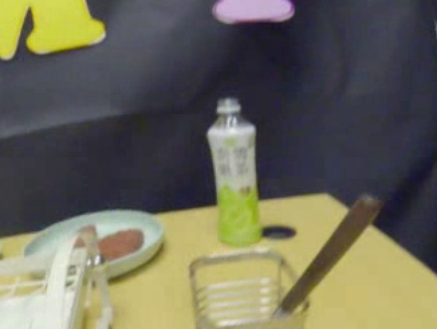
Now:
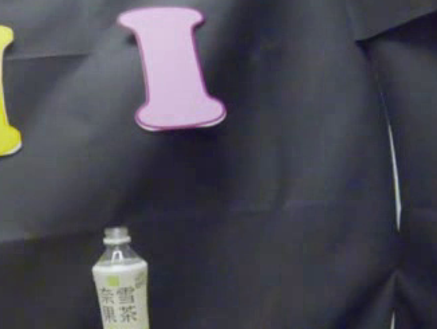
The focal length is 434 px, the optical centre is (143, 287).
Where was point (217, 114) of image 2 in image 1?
[287, 11]
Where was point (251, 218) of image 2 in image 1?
[319, 100]
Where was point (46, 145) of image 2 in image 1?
[129, 35]
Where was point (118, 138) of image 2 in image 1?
[198, 29]
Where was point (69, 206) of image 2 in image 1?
[156, 86]
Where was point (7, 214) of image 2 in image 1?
[99, 97]
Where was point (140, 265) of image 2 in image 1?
[249, 129]
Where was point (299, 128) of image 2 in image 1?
[358, 26]
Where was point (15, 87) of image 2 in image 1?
out of view
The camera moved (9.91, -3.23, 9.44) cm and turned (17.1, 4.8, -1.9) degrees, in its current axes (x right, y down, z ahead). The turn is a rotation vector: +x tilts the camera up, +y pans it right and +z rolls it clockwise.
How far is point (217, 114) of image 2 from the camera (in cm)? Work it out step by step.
In image 1: (287, 11)
Lens distortion: too large to triangulate
Depth by eye ≈ 71.1 cm
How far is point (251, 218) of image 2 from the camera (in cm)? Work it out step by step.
In image 1: (319, 100)
Lens distortion: too large to triangulate
Depth by eye ≈ 75.4 cm
